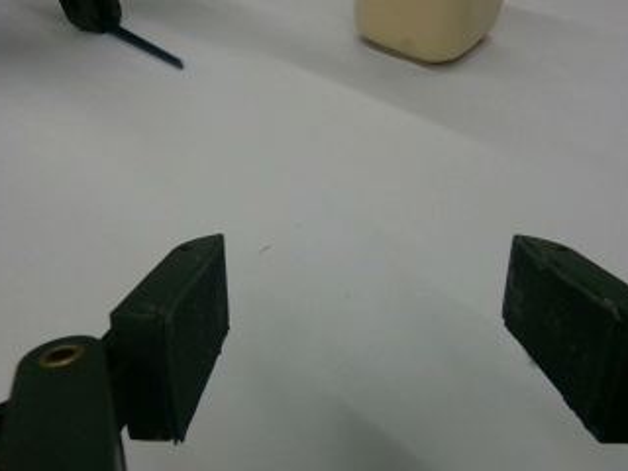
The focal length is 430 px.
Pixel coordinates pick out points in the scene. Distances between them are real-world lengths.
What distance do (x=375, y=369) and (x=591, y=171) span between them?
0.520 ft

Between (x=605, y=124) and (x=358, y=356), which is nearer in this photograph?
(x=358, y=356)

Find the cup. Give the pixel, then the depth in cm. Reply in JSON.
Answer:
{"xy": [428, 24], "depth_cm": 25.7}

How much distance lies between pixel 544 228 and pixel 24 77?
32.2 cm

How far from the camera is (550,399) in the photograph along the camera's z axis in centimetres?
14.1

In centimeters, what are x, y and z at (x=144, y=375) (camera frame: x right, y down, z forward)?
(-2.7, 2.2, 6.8)

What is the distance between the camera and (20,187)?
21.4 centimetres

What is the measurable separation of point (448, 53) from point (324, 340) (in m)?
0.208

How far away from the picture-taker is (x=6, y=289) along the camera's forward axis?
175mm

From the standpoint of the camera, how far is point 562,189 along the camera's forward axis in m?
0.205

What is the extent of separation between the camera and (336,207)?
0.201 meters

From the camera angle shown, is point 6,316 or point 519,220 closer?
point 6,316

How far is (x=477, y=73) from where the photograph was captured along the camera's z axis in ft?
0.906

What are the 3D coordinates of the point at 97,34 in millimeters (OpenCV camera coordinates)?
(-160, -149, 319)

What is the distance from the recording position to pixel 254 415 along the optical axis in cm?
14.1

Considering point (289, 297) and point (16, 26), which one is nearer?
point (289, 297)

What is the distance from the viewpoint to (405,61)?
0.939 feet

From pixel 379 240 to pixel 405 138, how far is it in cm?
7.5
